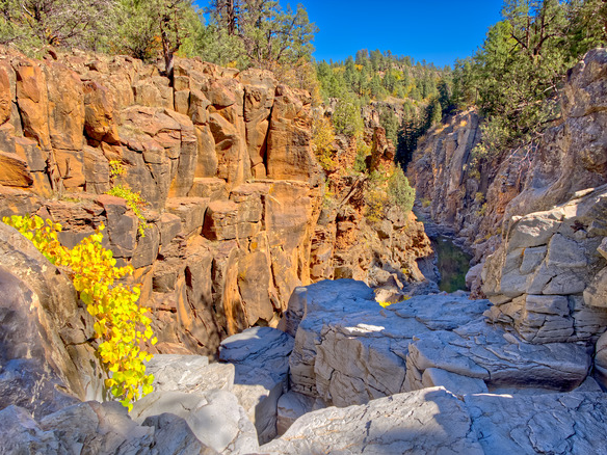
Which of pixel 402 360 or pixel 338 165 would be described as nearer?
pixel 402 360

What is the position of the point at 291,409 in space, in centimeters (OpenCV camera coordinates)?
(-30, 509, 959)

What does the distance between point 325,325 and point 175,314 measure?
4875 millimetres

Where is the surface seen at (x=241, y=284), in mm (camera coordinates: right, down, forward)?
(-2401, 2253, 13785)

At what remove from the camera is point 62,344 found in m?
3.56

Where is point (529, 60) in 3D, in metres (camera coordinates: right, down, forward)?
(12.00, -8.82, 17.36)

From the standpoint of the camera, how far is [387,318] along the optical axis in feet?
28.8

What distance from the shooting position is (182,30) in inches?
690

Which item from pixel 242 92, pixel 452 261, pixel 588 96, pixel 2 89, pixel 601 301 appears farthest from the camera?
pixel 452 261

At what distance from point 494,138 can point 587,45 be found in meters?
5.88

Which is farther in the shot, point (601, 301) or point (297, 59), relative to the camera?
point (297, 59)

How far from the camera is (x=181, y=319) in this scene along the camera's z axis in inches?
444

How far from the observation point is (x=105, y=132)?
10270 mm

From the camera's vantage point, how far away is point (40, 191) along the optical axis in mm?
8551

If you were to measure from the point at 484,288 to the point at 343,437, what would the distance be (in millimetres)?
4592

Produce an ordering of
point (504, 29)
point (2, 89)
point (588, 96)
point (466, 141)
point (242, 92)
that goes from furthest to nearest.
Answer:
point (466, 141), point (504, 29), point (242, 92), point (2, 89), point (588, 96)

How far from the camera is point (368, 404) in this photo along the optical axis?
16.6ft

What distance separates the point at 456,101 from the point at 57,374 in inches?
2319

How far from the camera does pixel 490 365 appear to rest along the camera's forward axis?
5694mm

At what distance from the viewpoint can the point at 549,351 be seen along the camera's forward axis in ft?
18.2

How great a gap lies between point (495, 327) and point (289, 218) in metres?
10.4

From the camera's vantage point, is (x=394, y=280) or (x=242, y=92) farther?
(x=394, y=280)

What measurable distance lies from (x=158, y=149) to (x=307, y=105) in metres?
8.07
